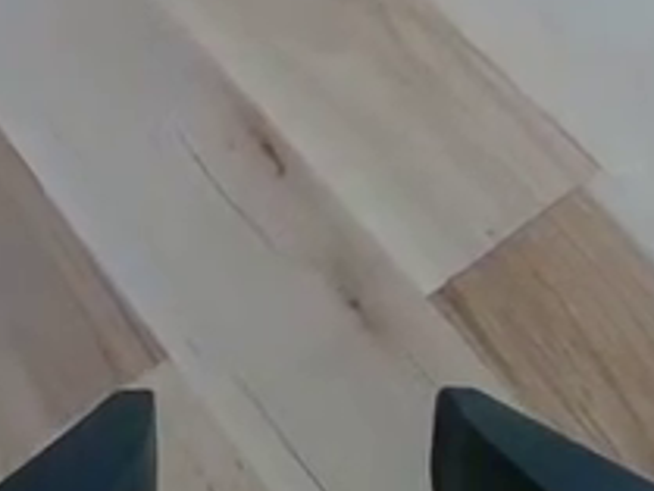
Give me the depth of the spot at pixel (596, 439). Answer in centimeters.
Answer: About 18.0 cm.
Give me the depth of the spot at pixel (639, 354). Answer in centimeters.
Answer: About 18.7 cm.
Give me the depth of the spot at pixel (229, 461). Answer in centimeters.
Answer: About 17.5 cm.
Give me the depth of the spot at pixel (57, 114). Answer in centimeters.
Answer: About 20.4 cm.
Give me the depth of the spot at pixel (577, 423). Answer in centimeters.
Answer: About 18.1 cm.
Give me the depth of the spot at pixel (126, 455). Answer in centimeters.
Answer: About 8.6 cm.
